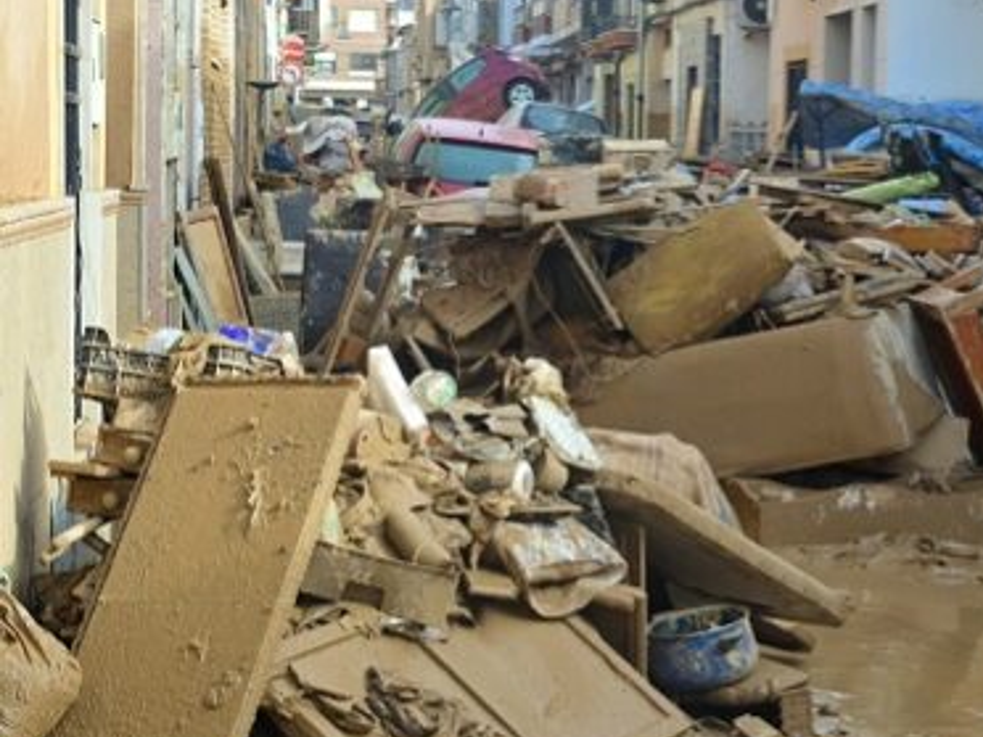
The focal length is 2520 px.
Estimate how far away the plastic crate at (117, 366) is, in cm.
729.7
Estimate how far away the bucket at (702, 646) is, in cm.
738.3
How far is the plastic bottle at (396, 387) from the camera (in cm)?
823.4
